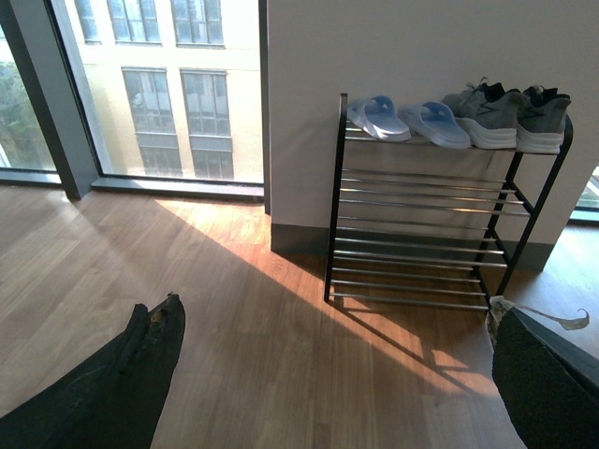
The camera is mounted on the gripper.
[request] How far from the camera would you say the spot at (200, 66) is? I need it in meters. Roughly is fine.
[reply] About 1.44 m.
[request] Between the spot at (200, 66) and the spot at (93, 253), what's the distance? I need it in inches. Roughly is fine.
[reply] About 31 in.
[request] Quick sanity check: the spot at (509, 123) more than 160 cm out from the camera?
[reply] No.
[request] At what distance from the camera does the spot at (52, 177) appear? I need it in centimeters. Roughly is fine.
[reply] About 170 cm.
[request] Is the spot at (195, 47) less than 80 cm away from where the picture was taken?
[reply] No.
